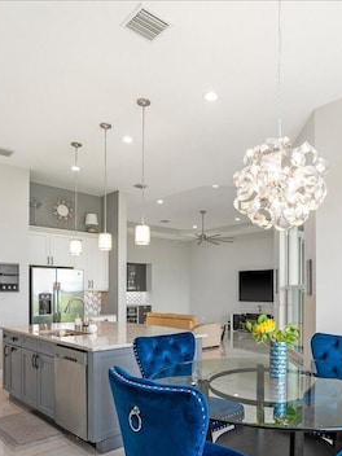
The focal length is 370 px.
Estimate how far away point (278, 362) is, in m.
2.209
